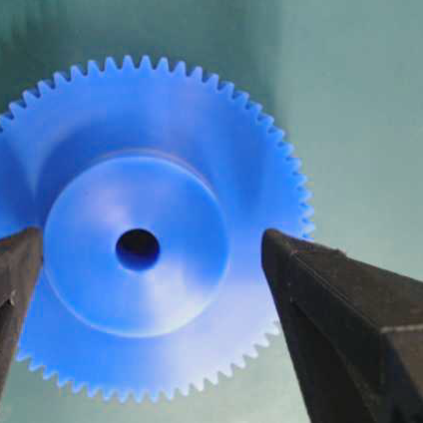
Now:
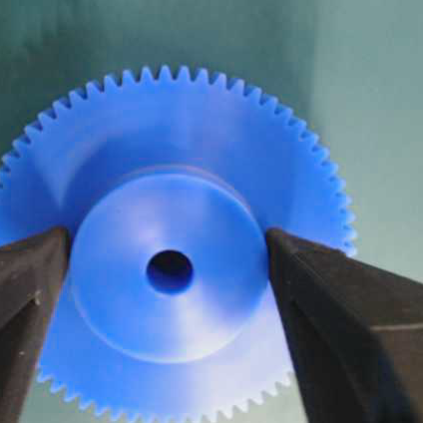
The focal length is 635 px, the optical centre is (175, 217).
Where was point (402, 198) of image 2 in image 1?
[361, 178]
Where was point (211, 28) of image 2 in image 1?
[172, 20]
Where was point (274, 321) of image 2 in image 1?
[240, 298]
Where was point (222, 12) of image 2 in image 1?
[182, 5]
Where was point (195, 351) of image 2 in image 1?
[164, 326]
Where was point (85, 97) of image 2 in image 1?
[53, 86]
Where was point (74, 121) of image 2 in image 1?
[43, 109]
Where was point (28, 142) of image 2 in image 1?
[0, 130]
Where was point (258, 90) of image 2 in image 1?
[216, 76]
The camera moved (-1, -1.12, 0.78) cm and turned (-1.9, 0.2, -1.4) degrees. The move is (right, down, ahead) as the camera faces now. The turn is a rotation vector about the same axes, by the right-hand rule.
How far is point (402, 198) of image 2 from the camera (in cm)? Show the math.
Same point in image 1: (361, 178)
Lens distortion: small
Without the rotation = (361, 178) rotated by (1.9, -0.2, 1.4) degrees = (360, 161)
Disparity in x = 360 − 402 = -42 px
Pixels from centre = 360 − 175 = 185 px
Depth = (focal length × move right − pixels from centre × move ahead) ÷ disparity = (635 × (-1) − 185 × 0.78) ÷ (-42) = (-635 − 144.3) ÷ (-42) = -779.3 ÷ (-42) = 18.6 cm
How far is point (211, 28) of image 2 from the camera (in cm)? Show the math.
Same point in image 1: (172, 20)
Lens distortion: small
Without the rotation = (172, 20) rotated by (1.9, -0.2, 1.4) degrees = (175, -3)
Disparity in x = 175 − 211 = -36 px
Pixels from centre = 175 − 175 = 0 px
Depth = (focal length × move right − pixels from centre × move ahead) ÷ disparity = (635 × (-1) − 0 × 0.78) ÷ (-36) = (-635 − 0) ÷ (-36) = -635 ÷ (-36) = 17.6 cm
